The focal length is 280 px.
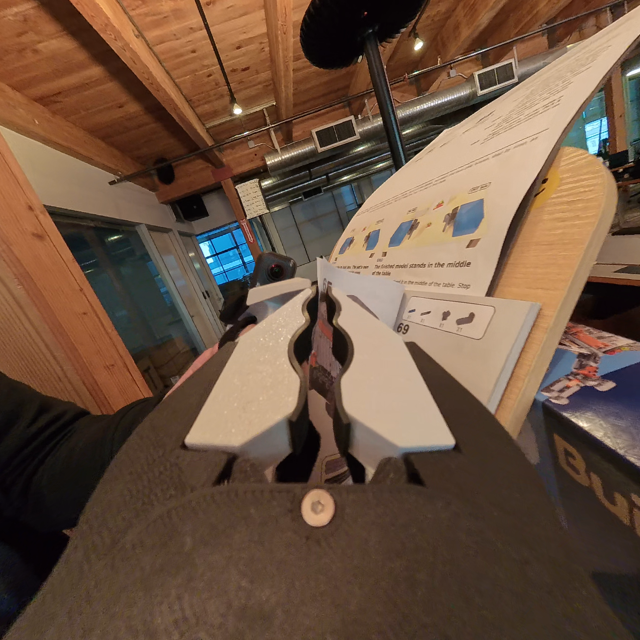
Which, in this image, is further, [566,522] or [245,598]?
[566,522]

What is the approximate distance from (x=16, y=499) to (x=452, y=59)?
5893 millimetres

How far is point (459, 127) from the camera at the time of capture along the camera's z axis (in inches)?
13.04

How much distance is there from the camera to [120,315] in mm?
3208

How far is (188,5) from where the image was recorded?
227.6 centimetres

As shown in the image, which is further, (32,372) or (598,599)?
(32,372)

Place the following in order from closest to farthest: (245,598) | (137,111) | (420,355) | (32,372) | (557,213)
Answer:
(245,598), (420,355), (557,213), (32,372), (137,111)

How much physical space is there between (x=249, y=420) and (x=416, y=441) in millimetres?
40

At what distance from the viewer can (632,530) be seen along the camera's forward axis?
0.10m

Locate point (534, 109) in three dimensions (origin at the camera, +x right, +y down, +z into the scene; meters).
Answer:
(0.147, -0.144, 0.187)

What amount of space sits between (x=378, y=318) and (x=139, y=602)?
0.17 m

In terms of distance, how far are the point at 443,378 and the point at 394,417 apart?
22mm

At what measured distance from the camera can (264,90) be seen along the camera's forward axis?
375.4cm

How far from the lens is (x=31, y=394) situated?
371 millimetres

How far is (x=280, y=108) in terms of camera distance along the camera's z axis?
150.66 inches

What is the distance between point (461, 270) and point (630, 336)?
2028 mm

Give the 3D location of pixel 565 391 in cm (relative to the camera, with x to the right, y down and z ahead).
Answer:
(10.5, 3.1, 11.9)

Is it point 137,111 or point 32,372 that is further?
point 137,111

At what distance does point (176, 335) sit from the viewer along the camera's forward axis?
4.22m

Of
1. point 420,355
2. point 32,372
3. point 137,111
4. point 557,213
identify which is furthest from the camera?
point 137,111

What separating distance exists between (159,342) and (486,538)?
430.7 centimetres

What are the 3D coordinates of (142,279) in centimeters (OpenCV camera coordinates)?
(-242.0, -55.5, 383.5)

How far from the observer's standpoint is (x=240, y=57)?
303.2 cm
